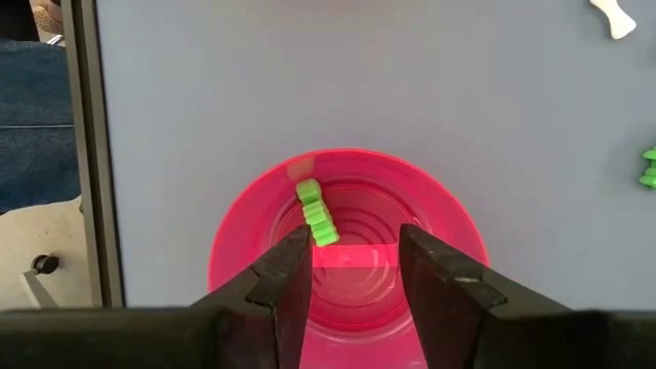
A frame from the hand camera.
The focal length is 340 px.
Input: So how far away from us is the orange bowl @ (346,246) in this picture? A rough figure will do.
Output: Around 7 inches.
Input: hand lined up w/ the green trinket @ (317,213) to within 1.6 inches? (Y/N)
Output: Y.
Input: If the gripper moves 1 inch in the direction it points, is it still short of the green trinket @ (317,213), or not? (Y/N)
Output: Y.
